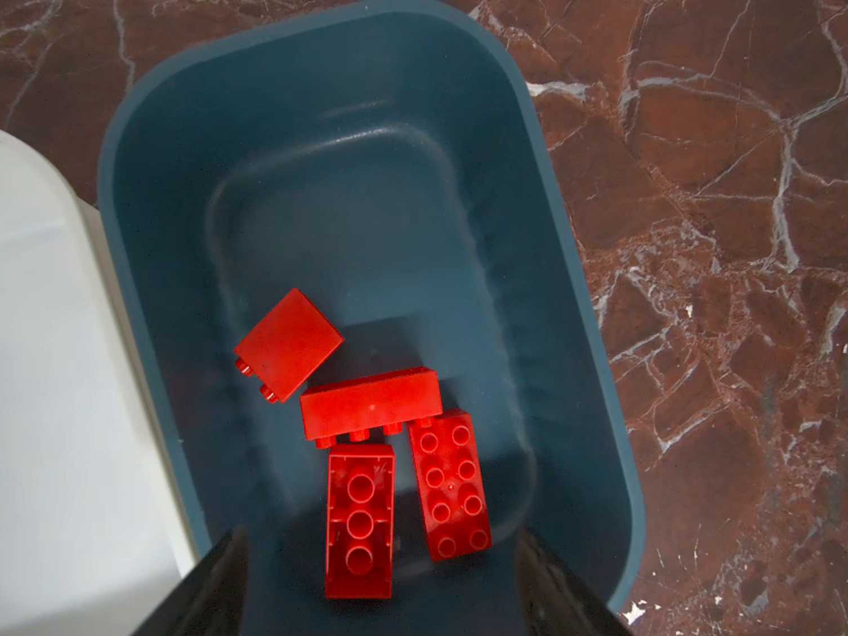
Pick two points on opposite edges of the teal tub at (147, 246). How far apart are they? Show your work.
Physical size ≈ 16.4 cm
Edge pixels: (159, 417), (588, 296)
Apparent size = √((588 − 159)² + (417 − 296)²) = 446 px
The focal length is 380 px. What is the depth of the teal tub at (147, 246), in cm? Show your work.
Depth = focal length × physical size ÷ apparent size = 380 × 16.4 ÷ 446 = 14.0 cm
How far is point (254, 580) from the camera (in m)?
0.15
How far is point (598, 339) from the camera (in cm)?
14.6
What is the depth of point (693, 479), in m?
0.22
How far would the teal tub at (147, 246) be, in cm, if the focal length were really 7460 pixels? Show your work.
Depth = focal length × physical size ÷ apparent size = 7460 × 16.4 ÷ 446 = 274.3 cm
